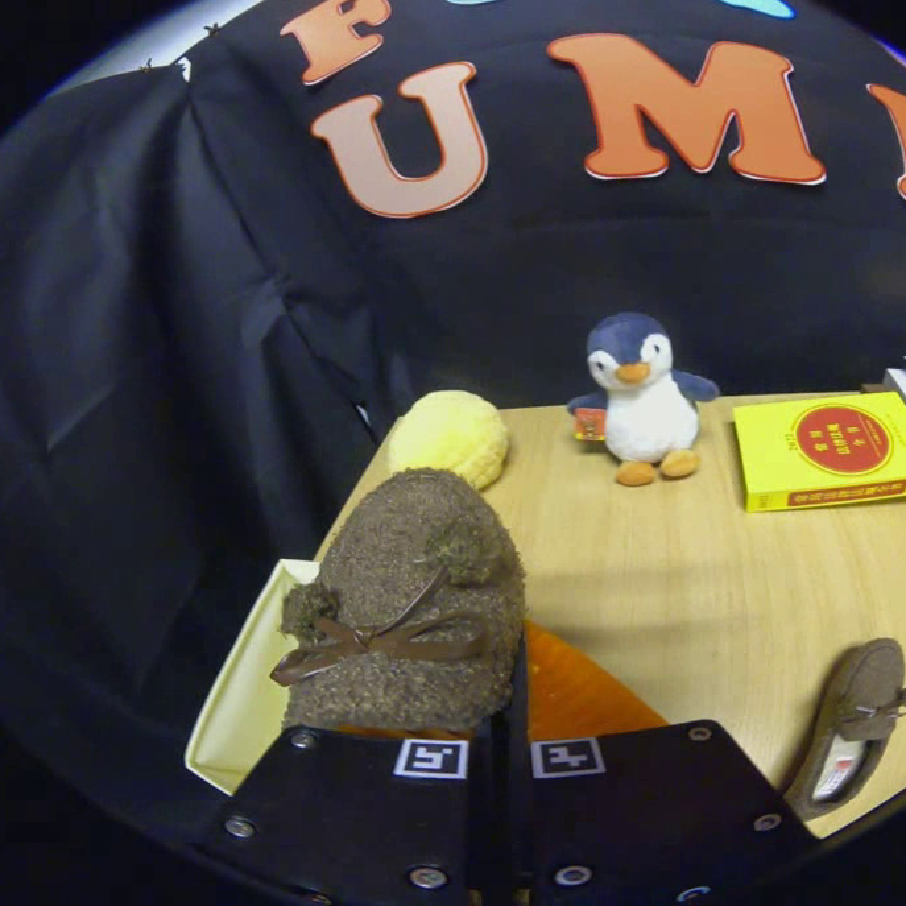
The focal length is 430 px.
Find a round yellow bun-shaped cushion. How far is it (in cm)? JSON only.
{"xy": [453, 433], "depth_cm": 52.9}
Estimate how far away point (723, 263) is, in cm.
54.4
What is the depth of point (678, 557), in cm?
42.9
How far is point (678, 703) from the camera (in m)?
0.29
